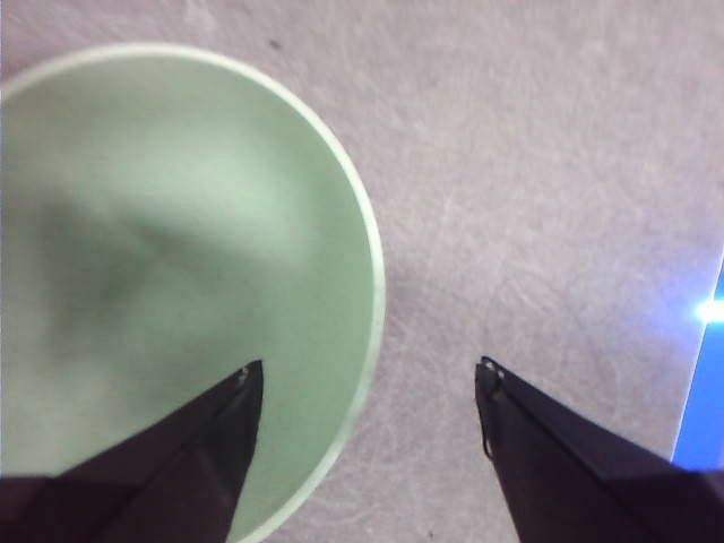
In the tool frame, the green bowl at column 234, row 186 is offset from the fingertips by 6.1 cm to the left, 2.8 cm up and 11.9 cm forward.
